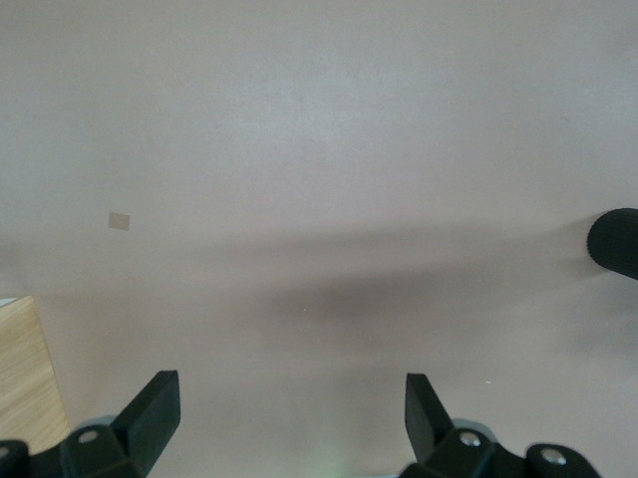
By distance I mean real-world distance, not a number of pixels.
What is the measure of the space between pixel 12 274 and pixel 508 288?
762mm

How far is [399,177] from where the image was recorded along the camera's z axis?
558 millimetres

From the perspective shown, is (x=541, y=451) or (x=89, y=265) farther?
(x=89, y=265)

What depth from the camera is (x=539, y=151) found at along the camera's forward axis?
0.552 meters

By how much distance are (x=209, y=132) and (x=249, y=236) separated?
0.518 ft

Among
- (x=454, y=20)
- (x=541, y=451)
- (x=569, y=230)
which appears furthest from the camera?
(x=569, y=230)

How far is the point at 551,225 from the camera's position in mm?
574

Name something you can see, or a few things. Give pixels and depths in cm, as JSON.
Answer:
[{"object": "cabinet", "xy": [25, 373], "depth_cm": 56.4}]

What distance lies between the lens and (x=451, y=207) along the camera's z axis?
568 mm

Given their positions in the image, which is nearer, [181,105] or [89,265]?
[181,105]

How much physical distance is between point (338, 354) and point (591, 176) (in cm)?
46.3

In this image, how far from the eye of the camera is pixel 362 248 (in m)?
0.579

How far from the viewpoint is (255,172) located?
0.555 m

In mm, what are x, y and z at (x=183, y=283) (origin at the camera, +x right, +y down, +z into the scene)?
(-210, 65, 588)

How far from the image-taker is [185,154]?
549 millimetres

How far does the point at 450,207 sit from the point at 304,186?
0.216 metres

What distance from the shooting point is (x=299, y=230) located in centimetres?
57.3

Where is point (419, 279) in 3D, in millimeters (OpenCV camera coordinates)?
(149, 59, 589)
